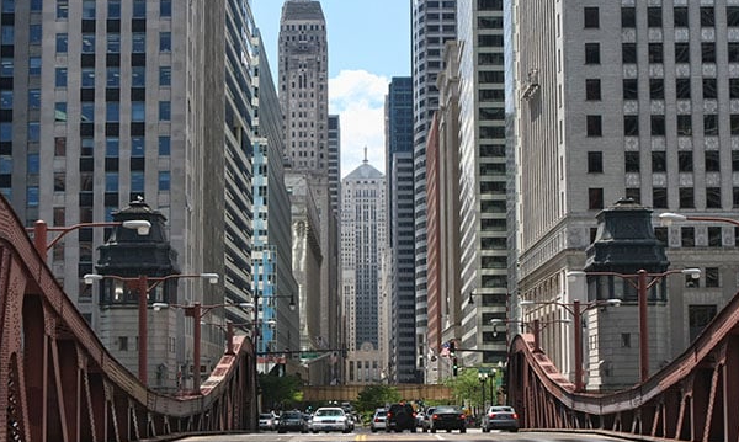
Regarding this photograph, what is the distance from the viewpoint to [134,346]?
75795 millimetres

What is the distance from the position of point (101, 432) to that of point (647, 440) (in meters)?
17.6

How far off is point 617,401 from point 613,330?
19.9 meters

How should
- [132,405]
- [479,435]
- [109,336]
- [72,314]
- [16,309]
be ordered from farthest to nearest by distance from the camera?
[109,336]
[479,435]
[132,405]
[72,314]
[16,309]

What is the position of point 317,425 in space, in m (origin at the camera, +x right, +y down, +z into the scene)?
(-2.80, 10.94, 72.52)

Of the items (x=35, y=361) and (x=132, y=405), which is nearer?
(x=35, y=361)

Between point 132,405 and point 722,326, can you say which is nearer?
point 722,326

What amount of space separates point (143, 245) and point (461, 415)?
19861 mm

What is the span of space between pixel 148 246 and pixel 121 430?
3054 cm

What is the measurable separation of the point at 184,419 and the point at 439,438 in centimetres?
1896

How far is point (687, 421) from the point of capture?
46.0 m

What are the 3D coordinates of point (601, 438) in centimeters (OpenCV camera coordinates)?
(864, 811, 5045)

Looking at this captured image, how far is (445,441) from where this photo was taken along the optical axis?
46218 millimetres

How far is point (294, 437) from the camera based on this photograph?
54316 millimetres

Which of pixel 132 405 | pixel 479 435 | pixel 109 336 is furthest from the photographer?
pixel 109 336

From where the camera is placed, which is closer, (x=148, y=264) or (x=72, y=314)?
(x=72, y=314)

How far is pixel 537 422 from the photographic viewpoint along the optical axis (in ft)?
245

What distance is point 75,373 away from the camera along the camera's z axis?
34.4 meters

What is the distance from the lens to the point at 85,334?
34642 millimetres

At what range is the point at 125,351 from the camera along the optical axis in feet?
246

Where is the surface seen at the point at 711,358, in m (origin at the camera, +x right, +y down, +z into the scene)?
(9.40, 3.79, 37.26)

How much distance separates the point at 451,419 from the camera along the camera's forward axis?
238 feet

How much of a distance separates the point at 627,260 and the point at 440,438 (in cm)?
2624
